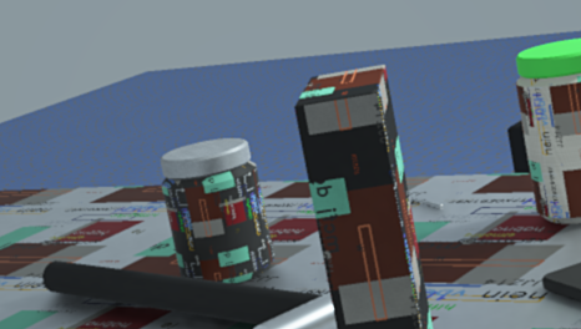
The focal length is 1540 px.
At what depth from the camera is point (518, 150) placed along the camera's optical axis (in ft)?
9.397

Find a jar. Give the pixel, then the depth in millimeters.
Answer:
[216, 211], 1110 millimeters

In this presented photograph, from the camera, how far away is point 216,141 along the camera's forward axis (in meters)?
1.158

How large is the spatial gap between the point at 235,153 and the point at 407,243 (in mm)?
315

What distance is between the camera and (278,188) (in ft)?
4.638

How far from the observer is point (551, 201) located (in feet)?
3.649

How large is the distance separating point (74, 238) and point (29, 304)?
0.198 m

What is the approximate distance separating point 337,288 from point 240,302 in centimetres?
20.6

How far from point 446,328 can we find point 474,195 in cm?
32.5

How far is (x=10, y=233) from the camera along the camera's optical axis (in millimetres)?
1445

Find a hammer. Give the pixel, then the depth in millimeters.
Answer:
(210, 299), 1033 millimeters

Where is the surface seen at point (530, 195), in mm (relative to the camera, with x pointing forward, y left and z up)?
(1217, -189, -24)

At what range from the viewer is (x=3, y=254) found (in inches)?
53.69

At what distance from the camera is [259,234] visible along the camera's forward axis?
113.0cm

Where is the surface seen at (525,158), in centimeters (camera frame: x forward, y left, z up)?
(286.0, -43.6, 1.0)

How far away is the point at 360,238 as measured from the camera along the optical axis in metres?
0.807
